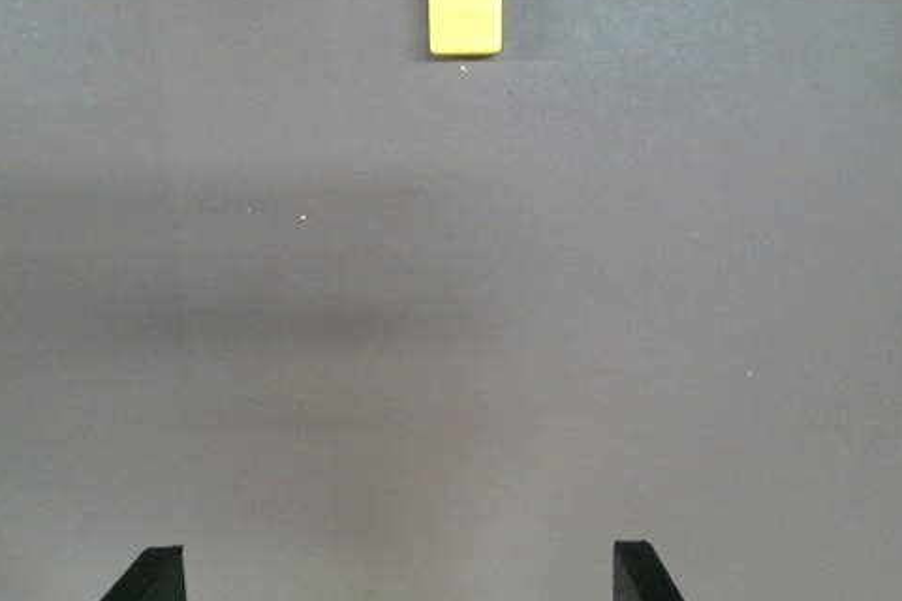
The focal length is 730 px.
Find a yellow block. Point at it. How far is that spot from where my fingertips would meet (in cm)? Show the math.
Where the fingertips would meet: pixel (400, 556), depth ~ 16.4 cm
Yellow block: pixel (463, 2), depth ~ 49.7 cm
Ahead = object depth - fingertip depth = 49.7 - 16.4 = 33.3 cm
Right of the fingertips ~ 2.1 cm
Down from the fingertips ~ -25.8 cm
Total distance = sqrt(ahead**2 + right**2 + down**2) = sqrt(33.3**2 + 2.1**2 + (-25.8)**2) = 42.2 cm
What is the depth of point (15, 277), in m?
0.62
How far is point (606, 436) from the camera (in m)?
0.63
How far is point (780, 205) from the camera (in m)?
0.57
